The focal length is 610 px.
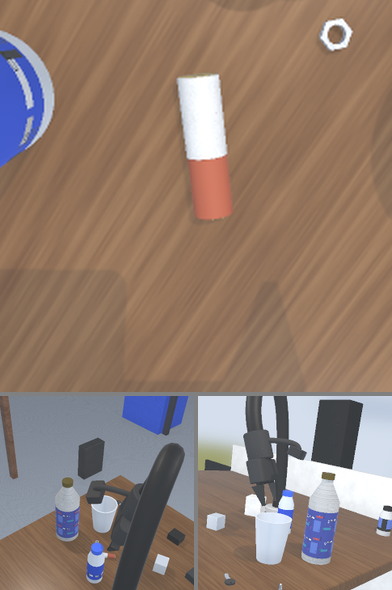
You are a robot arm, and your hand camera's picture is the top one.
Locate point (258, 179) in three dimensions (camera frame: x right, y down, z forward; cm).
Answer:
(2.4, -0.6, 22.9)

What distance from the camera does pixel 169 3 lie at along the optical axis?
213 mm

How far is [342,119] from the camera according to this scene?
0.223 metres

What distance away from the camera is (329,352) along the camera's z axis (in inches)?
9.76

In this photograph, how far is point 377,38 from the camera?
0.704ft

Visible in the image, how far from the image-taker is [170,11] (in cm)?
21.3

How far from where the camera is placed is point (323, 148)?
225 mm

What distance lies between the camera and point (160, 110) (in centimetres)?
22.3

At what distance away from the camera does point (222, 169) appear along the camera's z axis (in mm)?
215

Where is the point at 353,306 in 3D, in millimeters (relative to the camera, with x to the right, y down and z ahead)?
(64, 45, 242)

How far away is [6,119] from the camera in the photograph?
168 millimetres
